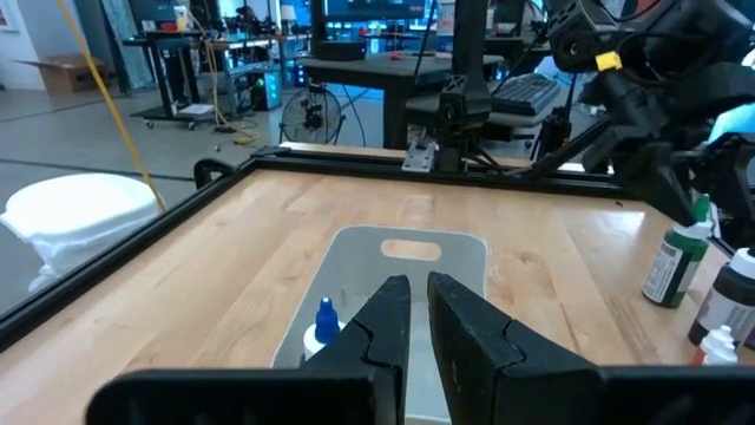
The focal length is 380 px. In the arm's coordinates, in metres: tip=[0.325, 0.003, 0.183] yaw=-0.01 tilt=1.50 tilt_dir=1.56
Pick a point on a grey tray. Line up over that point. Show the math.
Grey tray: at (358, 267)
Going straight down, the gripper lands: below the picture
Error right in the picture ≈ -0.027 m
Error up in the picture ≈ 0.233 m
Picture right, in the arm's axes = (cos(yaw), sin(yaw)) = (cos(-0.01), sin(-0.01)) = (1.000, -0.010)
Picture up, in the arm's axes = (-sin(yaw), cos(yaw)) = (0.010, 1.000)
Move = error right * picture right + error up * picture up = -0.027 * (1.000, -0.010) + 0.233 * (0.010, 1.000) = (-0.025, 0.233) m
New position = tip + move = (0.325, 0.003) + (-0.025, 0.233) = (0.300, 0.236) m
Distance to move = sqrt((-0.025)^2 + 0.233^2) = 0.234 m
Lined up before moving (within 0.02 m)? 0.234 >= 0.02, so no
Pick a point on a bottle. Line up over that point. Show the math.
Bottle: at (680, 255)
Going straight down, the gripper lands: below the picture
Error right in the picture ≈ 0.282 m
Error up in the picture ≈ 0.226 m
Picture right, in the arm's axes = (cos(yaw), sin(yaw)) = (cos(-0.01), sin(-0.01)) = (1.000, -0.010)
Picture up, in the arm's axes = (-sin(yaw), cos(yaw)) = (0.010, 1.000)
Move = error right * picture right + error up * picture up = 0.282 * (1.000, -0.010) + 0.226 * (0.010, 1.000) = (0.284, 0.223) m
New position = tip + move = (0.325, 0.003) + (0.284, 0.223) = (0.609, 0.226) m
Distance to move = sqrt(0.284^2 + 0.223^2) = 0.361 m
Lined up before moving (within 0.02 m)? 0.361 >= 0.02, so no
